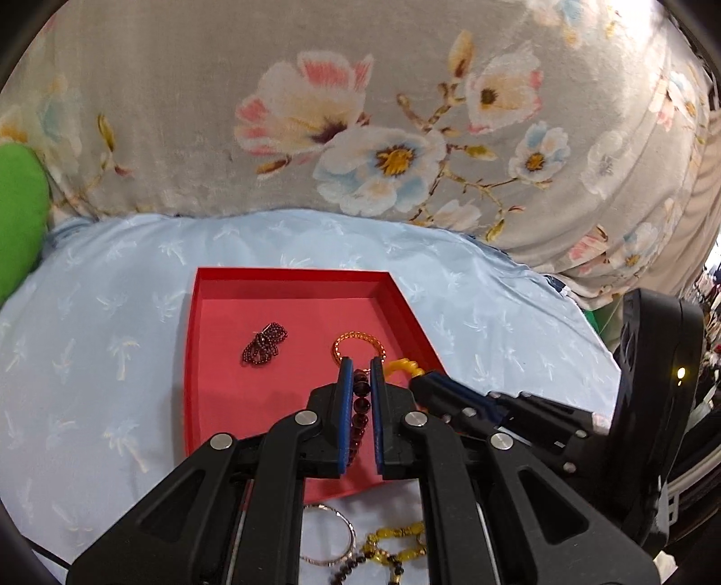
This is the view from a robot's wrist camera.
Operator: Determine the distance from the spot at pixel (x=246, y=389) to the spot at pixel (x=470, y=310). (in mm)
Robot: I get 357 mm.
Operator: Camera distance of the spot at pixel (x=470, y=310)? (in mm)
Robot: Maybe 435 mm.
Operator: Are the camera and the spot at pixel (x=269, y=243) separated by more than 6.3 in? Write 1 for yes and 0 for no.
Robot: 1
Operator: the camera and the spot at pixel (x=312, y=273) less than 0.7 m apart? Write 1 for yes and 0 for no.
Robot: 1
